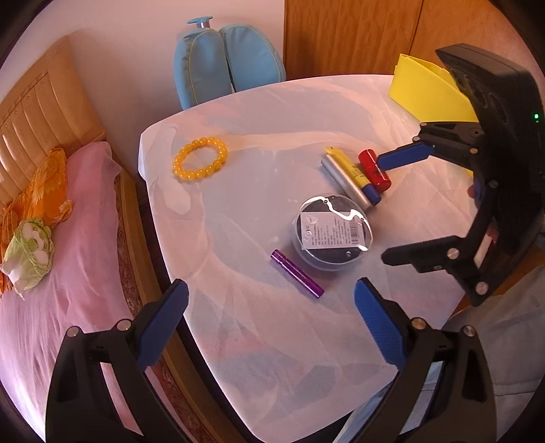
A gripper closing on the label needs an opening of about 0.03 meters.
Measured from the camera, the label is 0.18 meters away.
